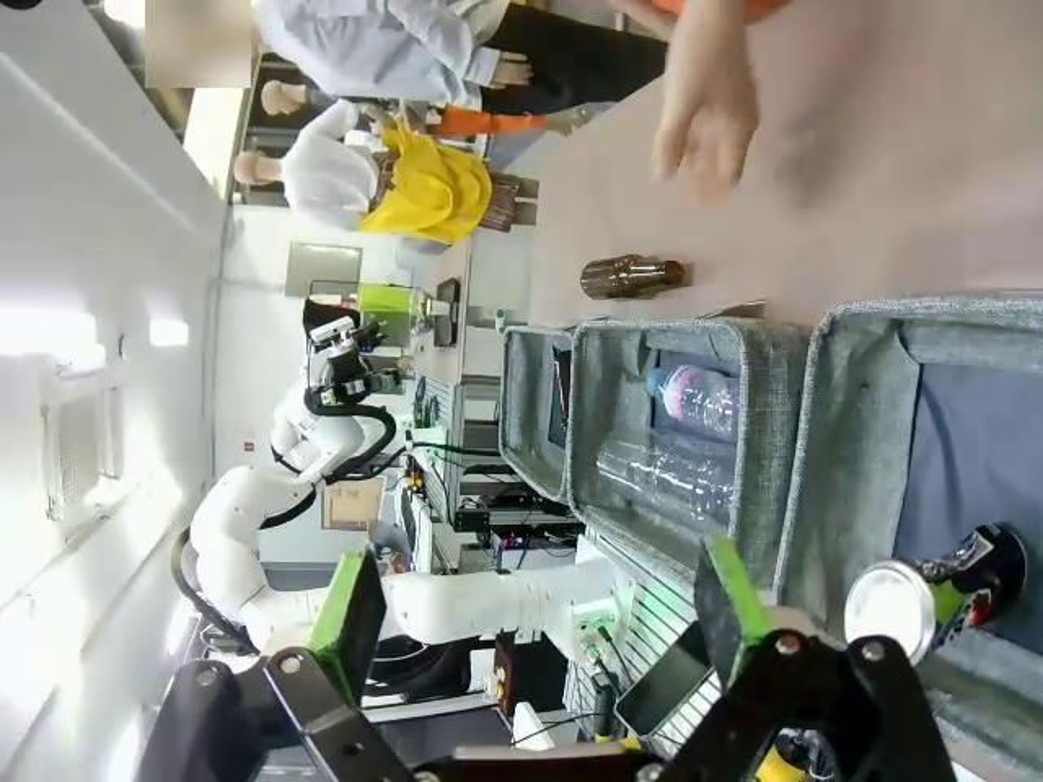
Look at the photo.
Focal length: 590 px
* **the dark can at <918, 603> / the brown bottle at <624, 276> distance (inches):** 20.6
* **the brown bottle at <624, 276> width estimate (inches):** 2.0
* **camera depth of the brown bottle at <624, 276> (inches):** 26.5
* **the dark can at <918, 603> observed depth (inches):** 8.2
